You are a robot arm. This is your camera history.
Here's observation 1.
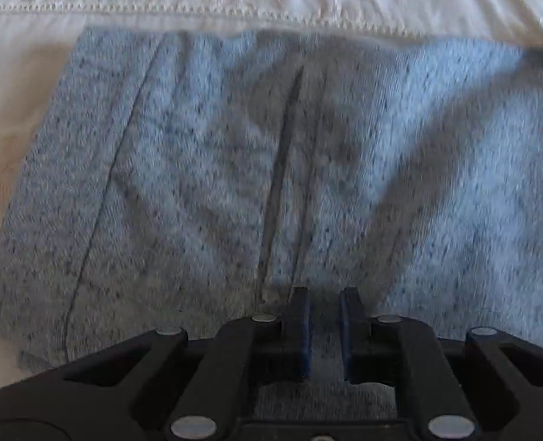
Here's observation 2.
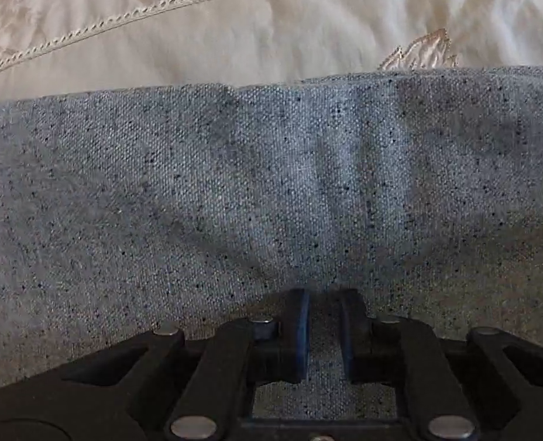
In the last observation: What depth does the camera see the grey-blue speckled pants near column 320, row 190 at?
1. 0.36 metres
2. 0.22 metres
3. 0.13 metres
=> 3.
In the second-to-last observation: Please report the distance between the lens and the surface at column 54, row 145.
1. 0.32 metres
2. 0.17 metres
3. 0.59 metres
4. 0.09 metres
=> 2.
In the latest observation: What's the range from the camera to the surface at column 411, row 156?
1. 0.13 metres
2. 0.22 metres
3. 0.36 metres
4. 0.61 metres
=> 1.
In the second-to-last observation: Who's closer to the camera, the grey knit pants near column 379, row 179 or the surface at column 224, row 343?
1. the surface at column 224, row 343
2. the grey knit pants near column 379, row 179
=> 1.
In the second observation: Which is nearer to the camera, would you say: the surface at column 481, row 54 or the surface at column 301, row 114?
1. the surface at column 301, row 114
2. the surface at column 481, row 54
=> 1.
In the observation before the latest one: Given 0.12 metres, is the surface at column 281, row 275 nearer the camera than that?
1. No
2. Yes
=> 1.
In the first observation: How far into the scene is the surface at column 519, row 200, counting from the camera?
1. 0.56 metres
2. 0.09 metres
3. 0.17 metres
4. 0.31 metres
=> 3.
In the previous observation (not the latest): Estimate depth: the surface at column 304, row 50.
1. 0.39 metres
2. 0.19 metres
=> 2.
